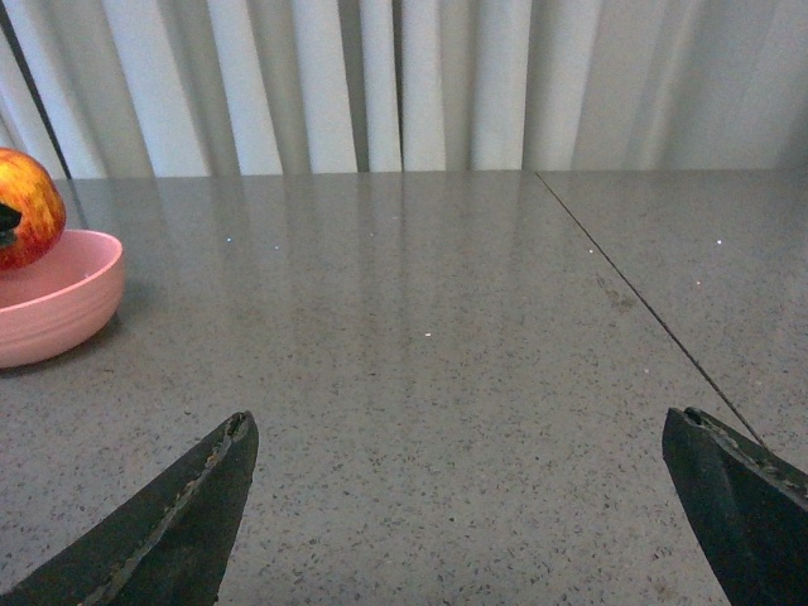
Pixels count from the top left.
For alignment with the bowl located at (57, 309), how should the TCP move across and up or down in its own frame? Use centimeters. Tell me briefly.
Shift 21.2 cm to the left and 7.7 cm down.
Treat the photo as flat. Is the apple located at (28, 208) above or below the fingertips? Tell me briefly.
The apple located at (28, 208) appears above the fingertips in the photo.
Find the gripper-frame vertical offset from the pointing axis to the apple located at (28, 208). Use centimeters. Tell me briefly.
It's 3.4 cm down.
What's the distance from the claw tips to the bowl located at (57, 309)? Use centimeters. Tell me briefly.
About 28.6 cm straight-line.
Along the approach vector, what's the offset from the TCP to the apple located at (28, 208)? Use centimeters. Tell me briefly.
22.9 cm or so.
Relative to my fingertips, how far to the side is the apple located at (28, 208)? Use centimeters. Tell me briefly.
Estimate: 24.8 cm to the left.
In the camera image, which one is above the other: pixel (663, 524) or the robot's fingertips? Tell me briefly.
In the camera image, the robot's fingertips are above pixel (663, 524).
